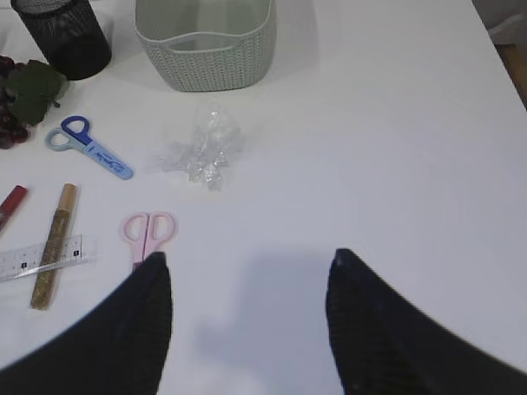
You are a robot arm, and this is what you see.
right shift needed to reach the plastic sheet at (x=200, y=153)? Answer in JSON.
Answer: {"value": false}
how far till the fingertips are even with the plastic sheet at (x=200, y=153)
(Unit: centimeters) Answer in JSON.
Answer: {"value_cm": 34.8}
